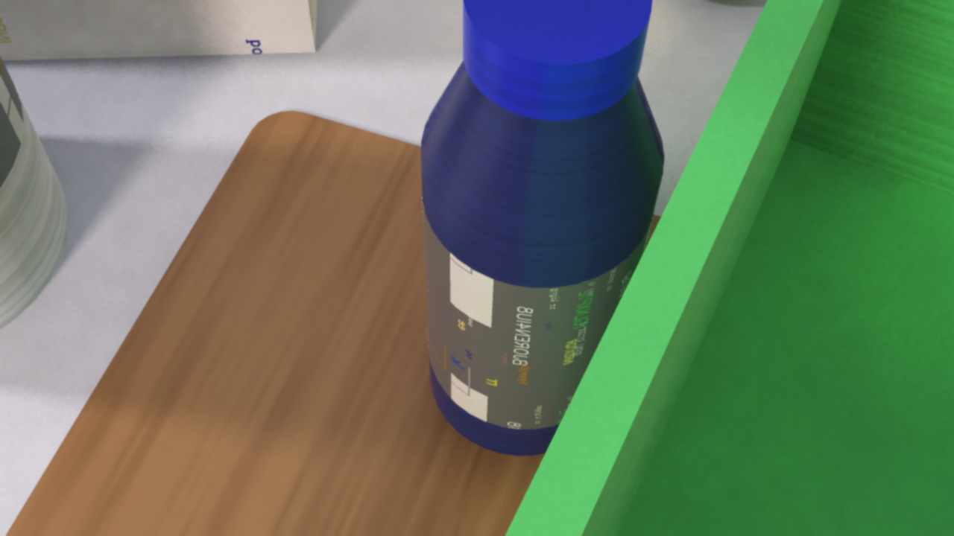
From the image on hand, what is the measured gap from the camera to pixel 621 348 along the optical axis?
0.515 ft

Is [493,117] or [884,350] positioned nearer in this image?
[493,117]

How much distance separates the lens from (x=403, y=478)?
0.900 feet

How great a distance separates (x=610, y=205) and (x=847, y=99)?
0.438 feet

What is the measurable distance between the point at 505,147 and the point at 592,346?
62 mm

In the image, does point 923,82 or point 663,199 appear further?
point 663,199

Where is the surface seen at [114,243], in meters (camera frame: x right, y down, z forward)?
(-0.097, -0.007, 0.311)

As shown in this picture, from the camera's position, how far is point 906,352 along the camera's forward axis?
291mm

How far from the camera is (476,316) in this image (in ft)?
0.753

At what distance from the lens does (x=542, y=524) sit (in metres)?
0.143

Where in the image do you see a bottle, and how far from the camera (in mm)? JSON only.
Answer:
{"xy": [534, 208], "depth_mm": 199}

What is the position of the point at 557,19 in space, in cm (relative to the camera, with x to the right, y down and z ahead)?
(1.2, -3.9, 18.1)

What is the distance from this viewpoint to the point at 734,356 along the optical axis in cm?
29.0

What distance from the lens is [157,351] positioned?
0.958 ft

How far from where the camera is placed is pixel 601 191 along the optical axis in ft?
0.655

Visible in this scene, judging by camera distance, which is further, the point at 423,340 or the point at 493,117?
the point at 423,340

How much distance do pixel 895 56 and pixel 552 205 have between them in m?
0.136

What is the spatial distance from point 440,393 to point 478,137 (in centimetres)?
9.5
